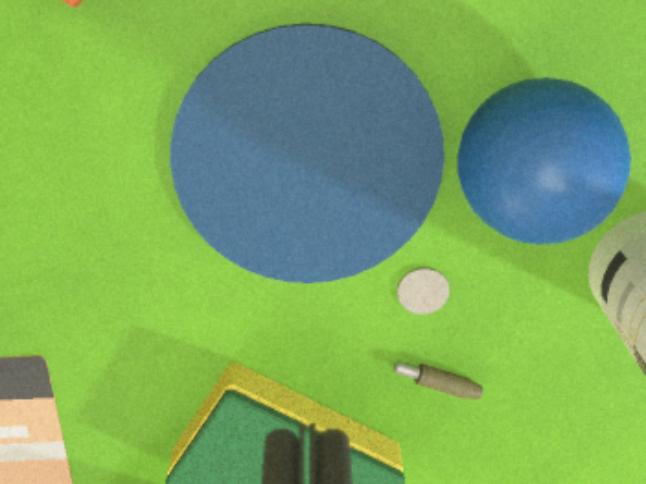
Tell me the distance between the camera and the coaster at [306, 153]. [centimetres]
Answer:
30.3 cm
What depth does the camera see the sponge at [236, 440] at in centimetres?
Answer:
33.4 cm
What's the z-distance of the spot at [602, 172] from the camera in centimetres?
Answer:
25.6 cm
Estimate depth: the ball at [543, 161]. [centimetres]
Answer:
25.3 cm
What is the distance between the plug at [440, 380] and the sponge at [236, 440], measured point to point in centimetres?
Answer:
8.8 cm
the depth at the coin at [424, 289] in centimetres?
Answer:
33.2 cm
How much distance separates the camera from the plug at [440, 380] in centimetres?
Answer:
34.4 cm
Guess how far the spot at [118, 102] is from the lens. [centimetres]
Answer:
29.7 cm
